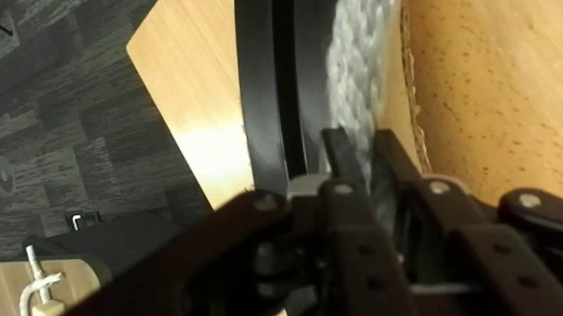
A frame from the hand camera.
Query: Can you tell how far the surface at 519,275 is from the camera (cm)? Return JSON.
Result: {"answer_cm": 9}
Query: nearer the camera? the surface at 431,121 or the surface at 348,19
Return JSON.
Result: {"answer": "surface at 348,19"}
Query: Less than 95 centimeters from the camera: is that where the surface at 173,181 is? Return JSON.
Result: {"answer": false}
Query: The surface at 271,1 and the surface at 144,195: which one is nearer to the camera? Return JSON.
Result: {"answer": "surface at 271,1"}
